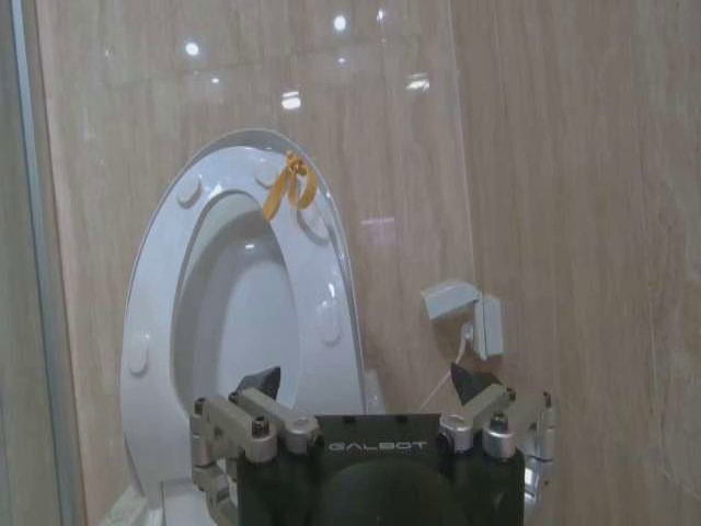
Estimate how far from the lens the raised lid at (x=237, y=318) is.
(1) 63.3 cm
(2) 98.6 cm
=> (1)
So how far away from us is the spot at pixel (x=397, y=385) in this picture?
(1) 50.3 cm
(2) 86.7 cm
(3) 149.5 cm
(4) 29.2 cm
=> (2)
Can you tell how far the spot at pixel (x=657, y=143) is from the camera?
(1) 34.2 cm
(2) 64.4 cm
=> (1)
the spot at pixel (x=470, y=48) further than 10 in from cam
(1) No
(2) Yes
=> (2)
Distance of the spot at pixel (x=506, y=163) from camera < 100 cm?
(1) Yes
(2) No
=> (1)
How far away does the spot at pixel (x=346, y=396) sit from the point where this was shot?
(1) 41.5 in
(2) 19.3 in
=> (2)
